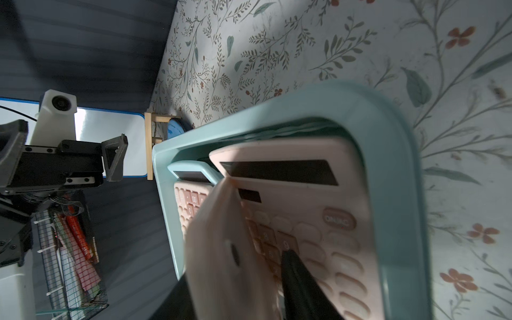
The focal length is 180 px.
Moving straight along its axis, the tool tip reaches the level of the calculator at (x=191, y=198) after 11.6 cm.
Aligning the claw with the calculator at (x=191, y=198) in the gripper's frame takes 7.3 cm left and 5.5 cm down.
